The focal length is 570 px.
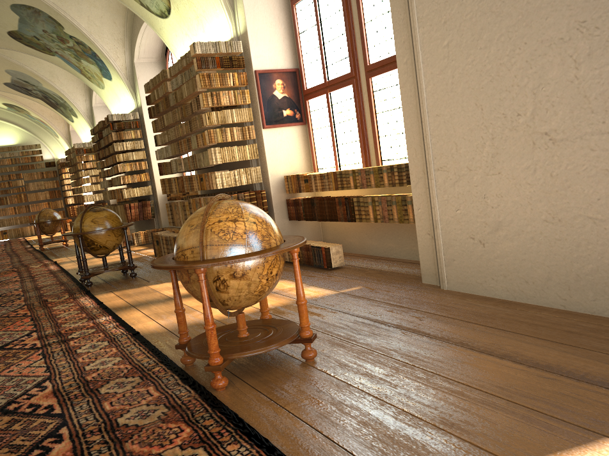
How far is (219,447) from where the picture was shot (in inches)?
129

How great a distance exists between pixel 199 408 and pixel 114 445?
60cm

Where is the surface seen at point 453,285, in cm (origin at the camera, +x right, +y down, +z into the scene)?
(163, 64, 620)

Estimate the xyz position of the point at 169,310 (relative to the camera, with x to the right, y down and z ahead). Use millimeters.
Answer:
(-1729, 1060, 7245)

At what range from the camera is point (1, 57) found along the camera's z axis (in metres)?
20.8

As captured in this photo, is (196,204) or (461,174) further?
(196,204)

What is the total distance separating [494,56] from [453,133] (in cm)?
88

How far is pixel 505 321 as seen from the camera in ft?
16.0

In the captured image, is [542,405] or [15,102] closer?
[542,405]

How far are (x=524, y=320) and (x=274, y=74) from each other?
21.9 feet

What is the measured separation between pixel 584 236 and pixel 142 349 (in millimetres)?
4164

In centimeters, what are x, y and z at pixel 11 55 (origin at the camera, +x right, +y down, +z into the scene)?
(-1054, -621, 2070)

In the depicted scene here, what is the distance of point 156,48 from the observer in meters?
16.5

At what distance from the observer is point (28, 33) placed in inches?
688

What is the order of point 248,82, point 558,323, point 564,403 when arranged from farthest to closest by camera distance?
point 248,82
point 558,323
point 564,403

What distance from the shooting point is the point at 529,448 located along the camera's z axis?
2846mm

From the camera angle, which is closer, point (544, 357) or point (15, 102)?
point (544, 357)

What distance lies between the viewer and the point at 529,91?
194 inches

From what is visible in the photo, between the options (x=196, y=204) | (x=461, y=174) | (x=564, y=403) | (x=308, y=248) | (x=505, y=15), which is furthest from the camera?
(x=196, y=204)

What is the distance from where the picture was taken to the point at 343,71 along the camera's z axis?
355 inches

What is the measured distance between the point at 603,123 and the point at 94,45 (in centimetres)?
1487

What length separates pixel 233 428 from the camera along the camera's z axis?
3.49 metres

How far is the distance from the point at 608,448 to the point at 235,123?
29.3 feet
